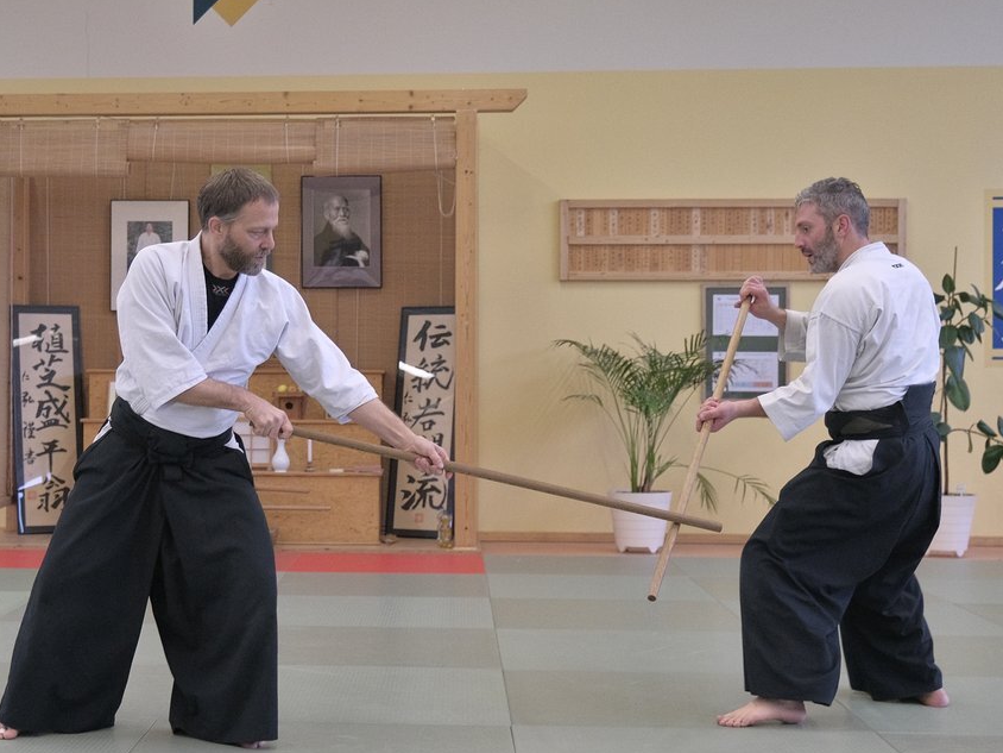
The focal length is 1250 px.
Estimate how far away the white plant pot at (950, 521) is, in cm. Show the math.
Edges: (959, 493), (946, 557)
Real span: about 34.5 cm
Span in pixels = sqrt((959 - 946)^2 + (557 - 493)^2) = 65 px
Distance = focal length * real span / span in pixels = 1250 * 34.5 / 65 = 663.5 cm
